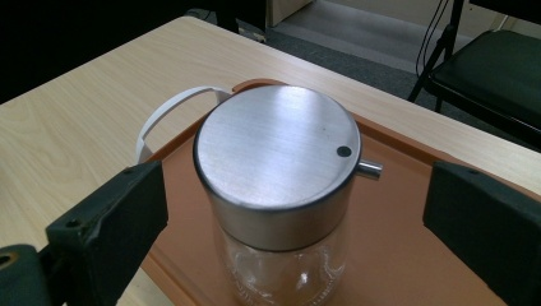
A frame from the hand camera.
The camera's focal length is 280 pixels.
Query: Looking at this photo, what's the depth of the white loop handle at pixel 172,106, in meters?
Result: ~0.212 meters
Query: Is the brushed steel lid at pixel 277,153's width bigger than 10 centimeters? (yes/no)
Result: No
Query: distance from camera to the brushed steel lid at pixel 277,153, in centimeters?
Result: ~8.1 centimeters
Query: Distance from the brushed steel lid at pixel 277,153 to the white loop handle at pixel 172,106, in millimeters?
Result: ~156 millimeters
